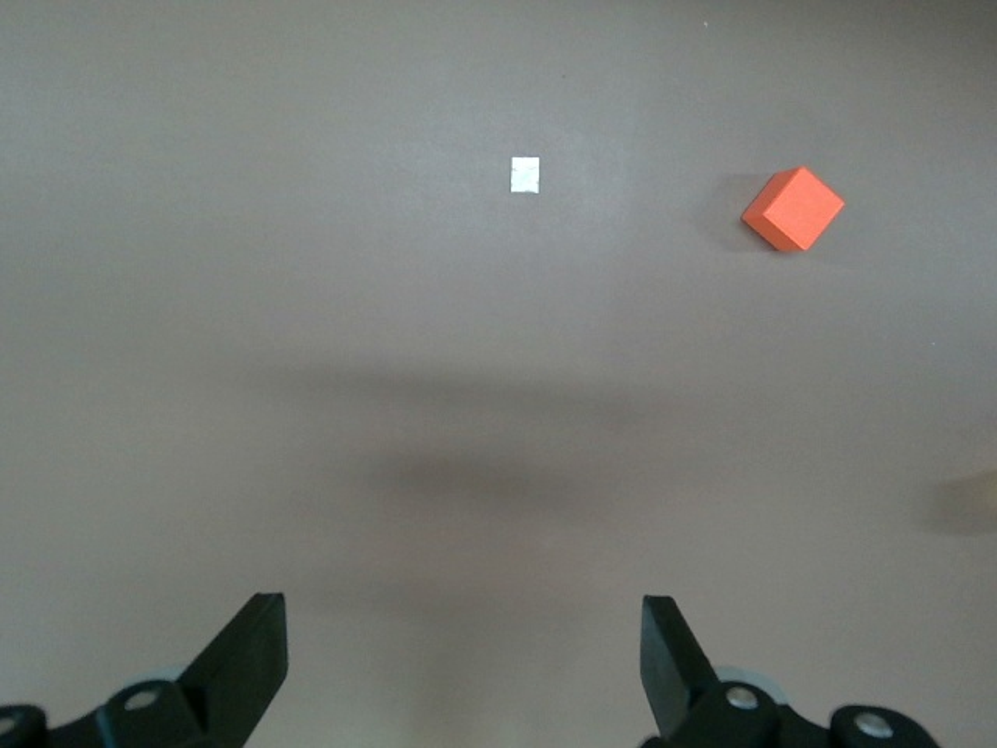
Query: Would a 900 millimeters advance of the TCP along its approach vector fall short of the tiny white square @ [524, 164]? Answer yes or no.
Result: no
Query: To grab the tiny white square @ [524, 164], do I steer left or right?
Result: right
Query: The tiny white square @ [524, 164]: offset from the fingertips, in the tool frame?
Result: right: 28 millimeters, then up: 218 millimeters, then forward: 380 millimeters
